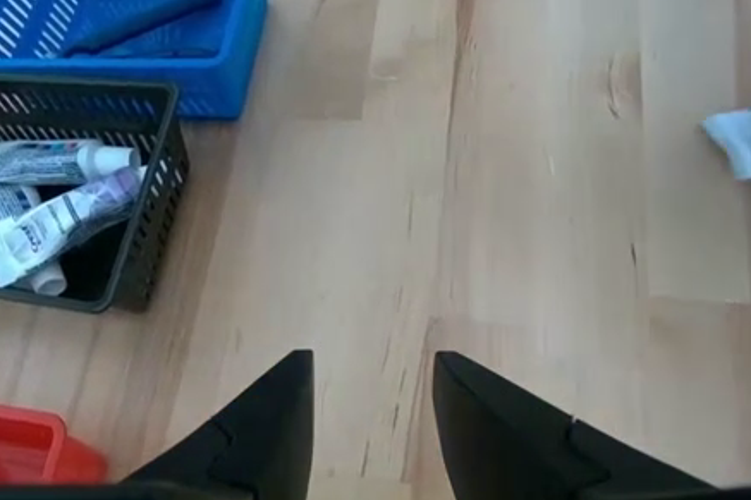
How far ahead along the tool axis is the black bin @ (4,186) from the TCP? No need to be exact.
approximately 19 cm
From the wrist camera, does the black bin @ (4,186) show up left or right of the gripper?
left
